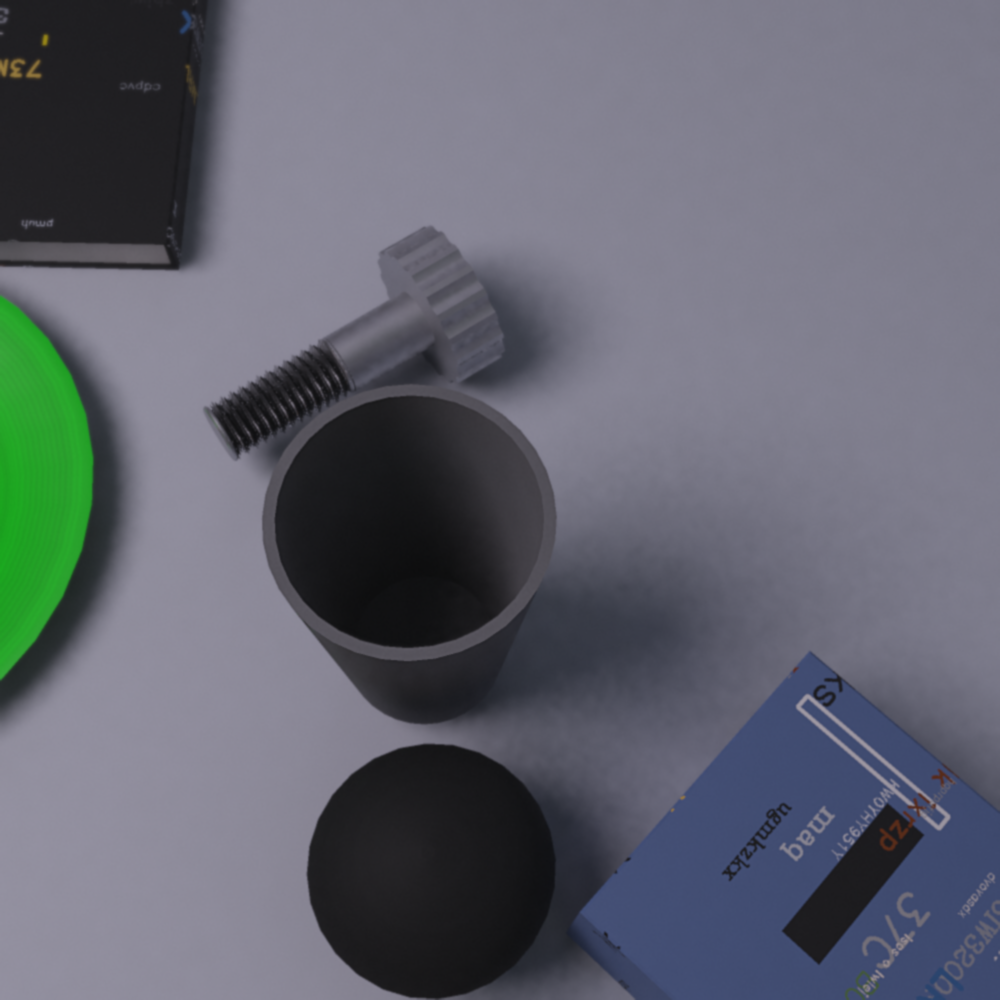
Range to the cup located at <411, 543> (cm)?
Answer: 43.5 cm
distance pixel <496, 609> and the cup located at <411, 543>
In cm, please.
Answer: 3.2 cm
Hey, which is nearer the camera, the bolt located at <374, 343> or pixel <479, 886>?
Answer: pixel <479, 886>
